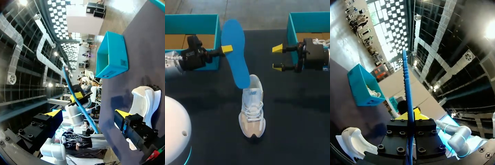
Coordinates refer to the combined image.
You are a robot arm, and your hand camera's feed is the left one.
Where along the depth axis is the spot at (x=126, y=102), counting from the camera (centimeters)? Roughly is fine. roughly 38 centimeters
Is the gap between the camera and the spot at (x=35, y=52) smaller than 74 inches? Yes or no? no
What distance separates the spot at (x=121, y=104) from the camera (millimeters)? roughly 435 millimeters
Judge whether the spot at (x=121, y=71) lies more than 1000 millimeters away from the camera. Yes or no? no
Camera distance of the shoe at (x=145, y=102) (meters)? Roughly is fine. roughly 0.15 meters
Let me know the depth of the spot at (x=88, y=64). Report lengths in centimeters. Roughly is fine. roughly 739 centimeters
